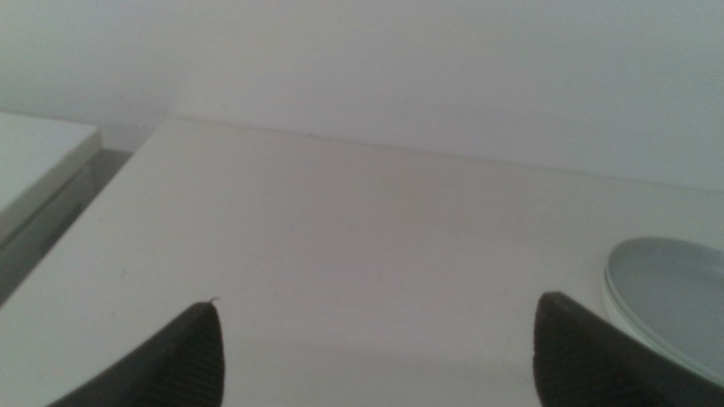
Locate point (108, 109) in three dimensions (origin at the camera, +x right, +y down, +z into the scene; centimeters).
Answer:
(-30.7, -11.5, 62.4)

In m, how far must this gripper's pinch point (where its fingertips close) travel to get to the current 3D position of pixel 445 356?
0.250

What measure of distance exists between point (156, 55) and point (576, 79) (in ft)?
1.617

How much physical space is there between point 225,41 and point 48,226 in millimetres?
269

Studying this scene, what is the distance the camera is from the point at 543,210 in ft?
1.856

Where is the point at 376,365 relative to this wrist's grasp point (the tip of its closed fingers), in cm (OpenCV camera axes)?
(0.6, 7.5, 21.6)

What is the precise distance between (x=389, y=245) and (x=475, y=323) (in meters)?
0.107

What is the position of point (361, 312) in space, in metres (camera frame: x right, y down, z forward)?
(0.000, 0.080, 0.378)

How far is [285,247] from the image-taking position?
0.436m

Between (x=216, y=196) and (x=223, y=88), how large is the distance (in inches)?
7.15

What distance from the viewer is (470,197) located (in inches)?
22.40

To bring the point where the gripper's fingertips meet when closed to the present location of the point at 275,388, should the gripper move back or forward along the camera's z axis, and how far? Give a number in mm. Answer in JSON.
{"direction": "forward", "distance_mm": 191}

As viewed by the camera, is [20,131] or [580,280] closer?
[580,280]

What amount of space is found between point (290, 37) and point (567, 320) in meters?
0.541

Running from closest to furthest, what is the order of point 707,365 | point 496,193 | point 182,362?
point 182,362 < point 707,365 < point 496,193

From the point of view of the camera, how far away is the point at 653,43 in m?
0.594

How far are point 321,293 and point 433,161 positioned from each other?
0.302 metres

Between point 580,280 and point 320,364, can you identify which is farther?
point 580,280

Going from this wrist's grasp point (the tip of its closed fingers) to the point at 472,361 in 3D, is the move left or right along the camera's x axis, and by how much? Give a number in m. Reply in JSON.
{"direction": "right", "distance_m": 0.072}

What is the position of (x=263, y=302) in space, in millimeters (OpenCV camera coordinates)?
(-72, 72, 373)

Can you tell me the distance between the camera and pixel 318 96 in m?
0.620

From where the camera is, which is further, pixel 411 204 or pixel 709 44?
pixel 709 44

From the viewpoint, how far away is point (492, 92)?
2.035 feet

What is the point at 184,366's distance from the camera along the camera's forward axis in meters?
0.096

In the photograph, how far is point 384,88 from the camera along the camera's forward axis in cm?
61.7

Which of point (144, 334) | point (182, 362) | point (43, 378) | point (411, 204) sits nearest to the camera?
point (182, 362)

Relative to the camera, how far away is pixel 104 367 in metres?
0.306
